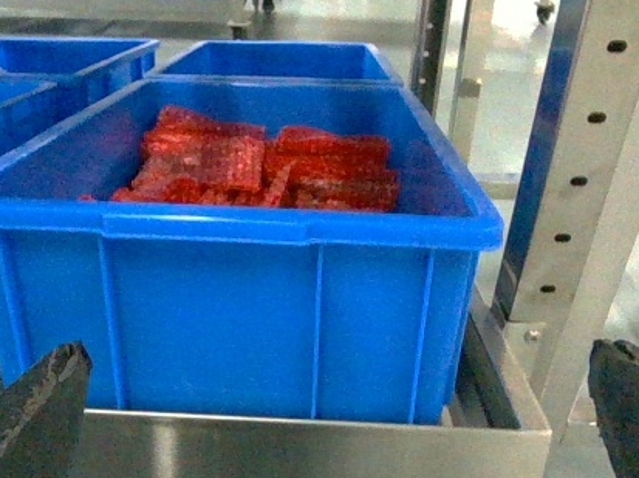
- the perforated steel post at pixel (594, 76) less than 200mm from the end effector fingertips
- Nope
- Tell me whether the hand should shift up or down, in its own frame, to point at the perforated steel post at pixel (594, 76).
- Down
